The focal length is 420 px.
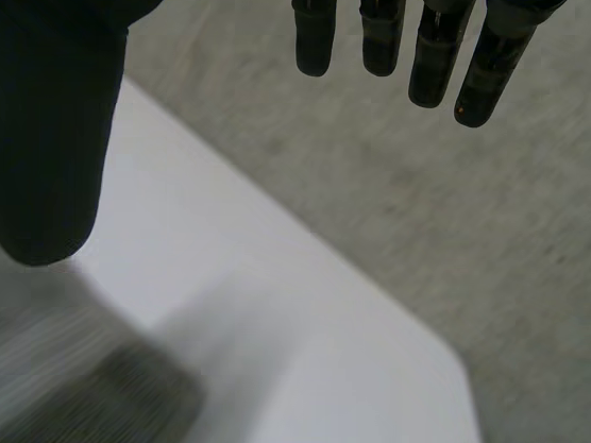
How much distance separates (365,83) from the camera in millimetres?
604

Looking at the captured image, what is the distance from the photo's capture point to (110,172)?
17.11 inches

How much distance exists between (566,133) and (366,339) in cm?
38.4

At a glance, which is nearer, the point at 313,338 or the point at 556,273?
the point at 313,338

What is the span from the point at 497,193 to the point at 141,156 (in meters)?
0.49

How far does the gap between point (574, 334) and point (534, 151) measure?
0.28 metres

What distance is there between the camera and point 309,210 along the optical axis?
0.67 m

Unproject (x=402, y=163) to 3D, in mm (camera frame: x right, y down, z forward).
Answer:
(158, -86, 618)

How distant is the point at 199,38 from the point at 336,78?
0.23 metres

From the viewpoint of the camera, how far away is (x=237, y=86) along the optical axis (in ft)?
2.14

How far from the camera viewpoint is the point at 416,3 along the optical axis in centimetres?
56.0

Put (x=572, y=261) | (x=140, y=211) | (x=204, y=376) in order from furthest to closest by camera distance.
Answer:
(x=572, y=261) > (x=140, y=211) > (x=204, y=376)

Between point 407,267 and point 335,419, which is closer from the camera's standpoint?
point 335,419

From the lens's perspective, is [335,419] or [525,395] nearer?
[335,419]

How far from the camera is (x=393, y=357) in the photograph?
50.1 cm

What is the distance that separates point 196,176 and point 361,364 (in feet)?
1.05

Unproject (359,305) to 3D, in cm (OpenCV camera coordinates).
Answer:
(8.7, 11.3, 56.6)

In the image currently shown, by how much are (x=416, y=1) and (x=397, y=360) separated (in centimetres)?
47.0

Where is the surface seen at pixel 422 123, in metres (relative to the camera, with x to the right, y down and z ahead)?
(0.182, -0.140, 0.597)

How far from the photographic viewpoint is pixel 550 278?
60.3 centimetres

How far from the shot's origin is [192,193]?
1.709 feet

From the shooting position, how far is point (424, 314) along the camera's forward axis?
2.184ft

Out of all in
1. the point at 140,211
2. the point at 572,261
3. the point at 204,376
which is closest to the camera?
the point at 204,376
